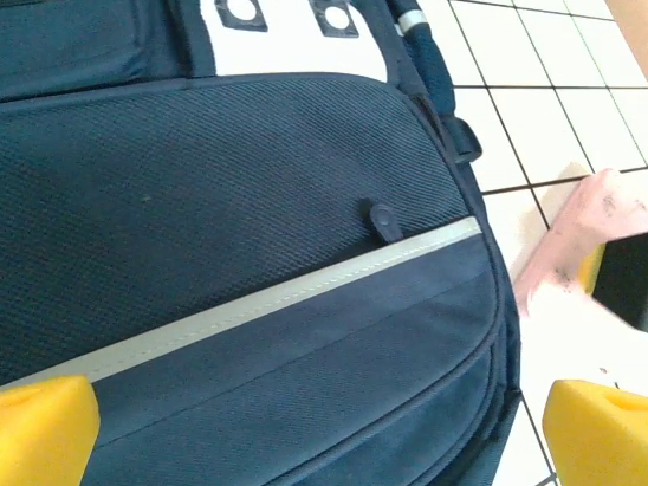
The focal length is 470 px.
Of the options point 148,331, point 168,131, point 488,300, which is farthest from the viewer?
point 488,300

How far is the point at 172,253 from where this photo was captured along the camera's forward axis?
0.167 m

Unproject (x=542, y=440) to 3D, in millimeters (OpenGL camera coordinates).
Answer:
(147, -133, -320)

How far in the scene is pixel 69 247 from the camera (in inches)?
6.03

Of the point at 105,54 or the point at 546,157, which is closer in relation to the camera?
the point at 105,54

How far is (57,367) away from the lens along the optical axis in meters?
0.140

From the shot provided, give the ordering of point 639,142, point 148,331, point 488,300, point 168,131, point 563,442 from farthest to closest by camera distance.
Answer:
point 639,142 → point 488,300 → point 168,131 → point 148,331 → point 563,442

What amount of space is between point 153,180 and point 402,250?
108 mm

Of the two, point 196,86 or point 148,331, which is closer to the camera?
point 148,331

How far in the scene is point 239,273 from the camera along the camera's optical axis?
17.5 centimetres

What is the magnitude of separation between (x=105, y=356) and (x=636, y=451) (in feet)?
0.449

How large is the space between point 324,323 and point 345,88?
0.123 m

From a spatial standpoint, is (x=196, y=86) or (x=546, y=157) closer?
(x=196, y=86)

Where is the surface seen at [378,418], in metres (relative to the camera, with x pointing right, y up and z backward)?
(0.021, -0.066, -0.178)

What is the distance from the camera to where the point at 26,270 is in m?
0.146

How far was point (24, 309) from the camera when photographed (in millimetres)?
142

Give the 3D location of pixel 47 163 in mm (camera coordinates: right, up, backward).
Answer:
(-96, 27, -158)

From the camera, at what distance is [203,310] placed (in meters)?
0.165

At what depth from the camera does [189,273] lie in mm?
167

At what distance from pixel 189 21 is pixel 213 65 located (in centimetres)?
2.3

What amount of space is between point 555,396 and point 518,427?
0.832 ft

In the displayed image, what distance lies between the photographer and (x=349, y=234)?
0.204 m

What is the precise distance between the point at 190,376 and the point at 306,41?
17.8 cm
